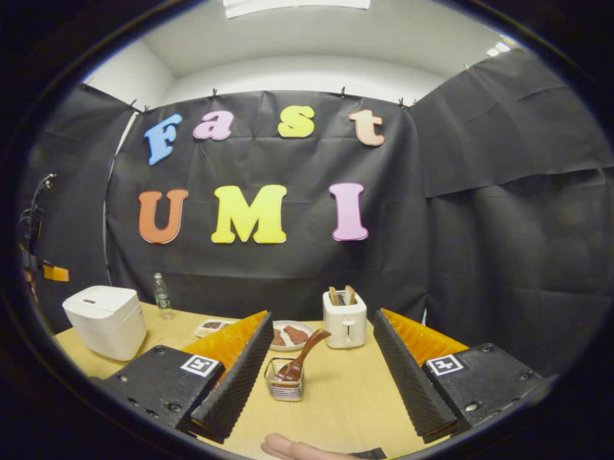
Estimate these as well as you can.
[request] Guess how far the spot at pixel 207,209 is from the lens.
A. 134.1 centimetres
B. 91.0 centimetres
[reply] B
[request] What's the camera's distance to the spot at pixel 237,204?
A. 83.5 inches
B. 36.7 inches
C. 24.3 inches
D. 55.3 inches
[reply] B
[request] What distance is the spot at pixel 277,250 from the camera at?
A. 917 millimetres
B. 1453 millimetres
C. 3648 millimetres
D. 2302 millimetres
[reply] A
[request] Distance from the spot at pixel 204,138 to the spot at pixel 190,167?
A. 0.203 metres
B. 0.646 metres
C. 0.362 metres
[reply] A
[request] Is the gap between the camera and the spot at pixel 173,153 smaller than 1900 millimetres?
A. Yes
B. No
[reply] A
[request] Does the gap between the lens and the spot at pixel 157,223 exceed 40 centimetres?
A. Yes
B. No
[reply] A
